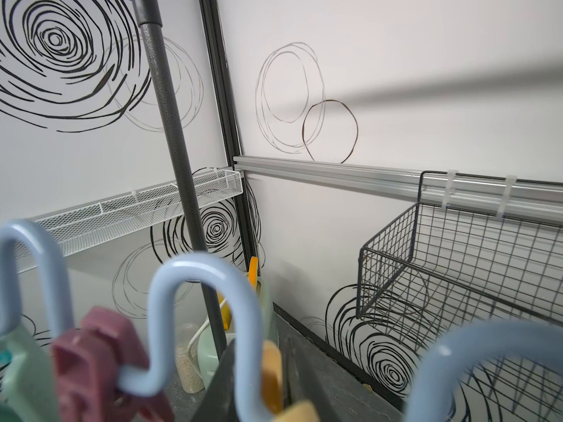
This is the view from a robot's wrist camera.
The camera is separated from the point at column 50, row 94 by 0.40 m.
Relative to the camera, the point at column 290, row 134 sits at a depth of 0.51 m.
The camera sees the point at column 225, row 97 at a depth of 0.60 m.
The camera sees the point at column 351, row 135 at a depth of 0.41 m.
